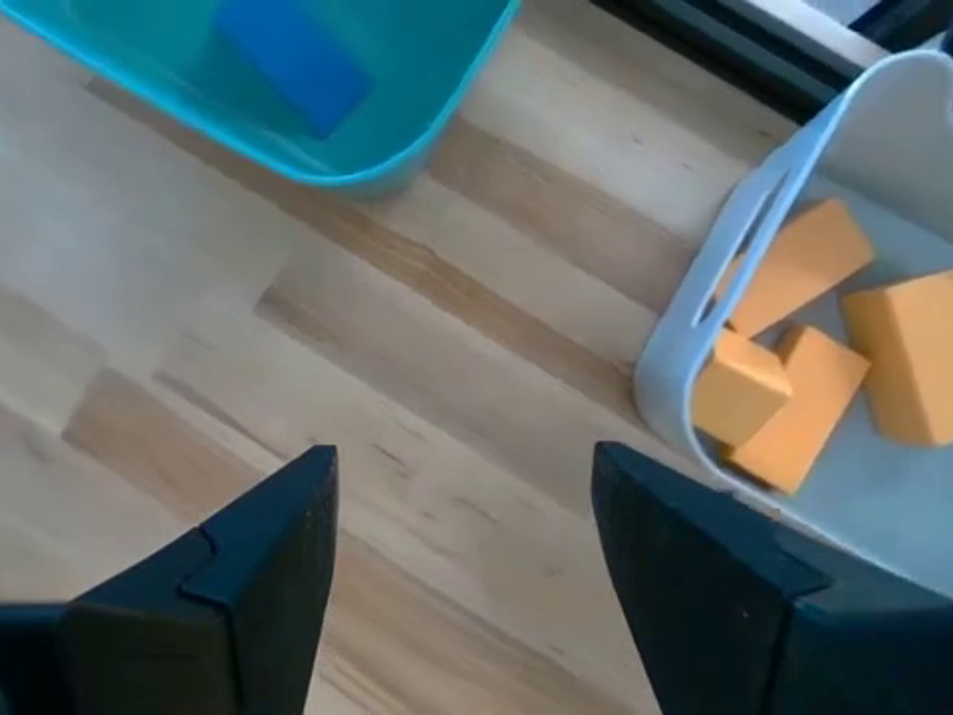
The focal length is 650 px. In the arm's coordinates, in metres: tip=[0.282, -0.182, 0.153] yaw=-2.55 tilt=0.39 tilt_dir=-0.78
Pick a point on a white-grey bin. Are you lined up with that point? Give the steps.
White-grey bin: pixel (926, 509)
Where the gripper would land: (467, 413)
Offset right in the picture: about 0.191 m
Offset up in the picture: about -0.038 m
Picture right, in the arm's axes = (cos(yaw), sin(yaw)) = (cos(-2.55), sin(-2.55)) = (-0.830, -0.558)
Picture up, in the arm's axes = (-sin(yaw), cos(yaw)) = (0.558, -0.830)
Move = offset right * picture right + offset up * picture up = 0.191 * (-0.830, -0.558) + (-0.038) * (0.558, -0.830) = (-0.180, -0.075) m
Target = tip + move = (0.282, -0.182) + (-0.180, -0.075) = (0.102, -0.257) m
Distance to move = sqrt((-0.180)^2 + (-0.075)^2) = 0.195 m
Lined up (within 0.02 m)? 0.195 >= 0.02, so no
